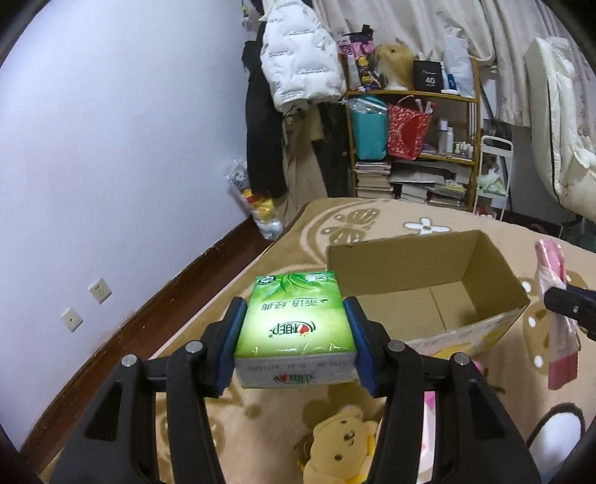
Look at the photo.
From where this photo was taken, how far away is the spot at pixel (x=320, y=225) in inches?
22.8
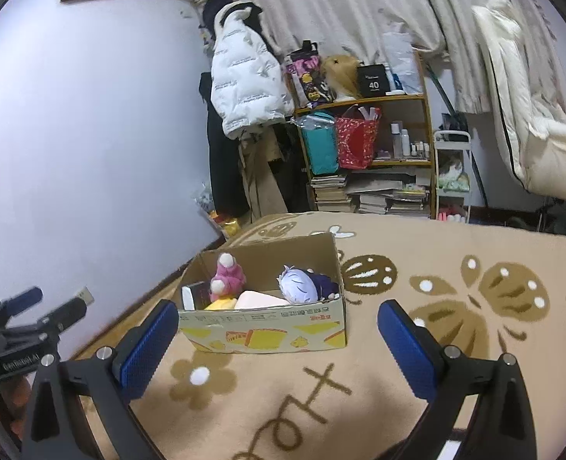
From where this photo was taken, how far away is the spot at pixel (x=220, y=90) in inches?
35.7
